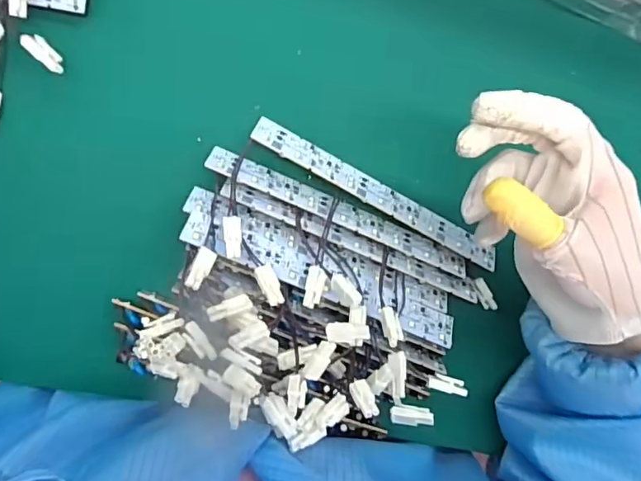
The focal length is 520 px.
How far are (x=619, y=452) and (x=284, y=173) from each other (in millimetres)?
292

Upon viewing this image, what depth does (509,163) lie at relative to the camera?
0.293 metres

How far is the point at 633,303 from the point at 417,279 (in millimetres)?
137

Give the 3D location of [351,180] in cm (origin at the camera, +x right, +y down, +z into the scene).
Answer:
(2.1, -4.1, 35.7)

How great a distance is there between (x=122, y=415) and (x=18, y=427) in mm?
58

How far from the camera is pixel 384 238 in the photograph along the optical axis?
359 millimetres

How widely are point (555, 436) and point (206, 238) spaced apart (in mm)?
259

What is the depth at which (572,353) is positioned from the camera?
0.302 meters

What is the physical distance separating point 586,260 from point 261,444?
0.196 m

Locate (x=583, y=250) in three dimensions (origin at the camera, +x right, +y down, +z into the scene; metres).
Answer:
(0.130, 0.005, 0.253)

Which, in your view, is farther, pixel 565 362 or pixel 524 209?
pixel 565 362

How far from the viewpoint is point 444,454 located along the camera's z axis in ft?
1.387

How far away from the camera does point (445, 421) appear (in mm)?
406

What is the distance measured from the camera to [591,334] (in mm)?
281

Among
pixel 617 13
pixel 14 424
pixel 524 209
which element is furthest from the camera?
pixel 617 13

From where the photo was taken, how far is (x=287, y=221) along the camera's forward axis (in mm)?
348

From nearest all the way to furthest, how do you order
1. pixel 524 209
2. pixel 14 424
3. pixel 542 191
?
pixel 524 209 < pixel 542 191 < pixel 14 424

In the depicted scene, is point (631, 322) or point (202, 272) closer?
point (631, 322)

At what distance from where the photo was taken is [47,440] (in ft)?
1.034

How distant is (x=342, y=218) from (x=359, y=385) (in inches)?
4.37

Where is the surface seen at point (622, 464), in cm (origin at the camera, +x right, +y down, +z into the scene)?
(20.0, 14.8, 33.8)

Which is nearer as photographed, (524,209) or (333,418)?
(524,209)

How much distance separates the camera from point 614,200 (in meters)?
0.256
